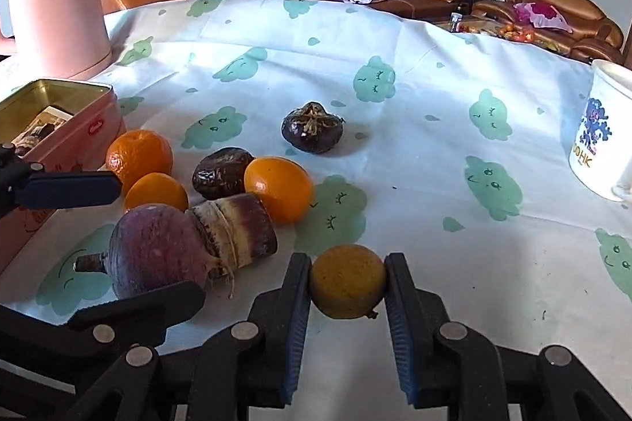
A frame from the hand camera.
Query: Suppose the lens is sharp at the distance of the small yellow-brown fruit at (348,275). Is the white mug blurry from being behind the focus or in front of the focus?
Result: behind the focus
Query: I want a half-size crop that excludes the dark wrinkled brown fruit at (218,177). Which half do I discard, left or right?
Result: left
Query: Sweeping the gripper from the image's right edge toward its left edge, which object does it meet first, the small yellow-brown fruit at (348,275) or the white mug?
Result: the white mug
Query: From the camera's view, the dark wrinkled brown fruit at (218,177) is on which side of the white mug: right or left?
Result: left
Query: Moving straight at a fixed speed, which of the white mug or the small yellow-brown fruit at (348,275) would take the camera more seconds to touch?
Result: the white mug
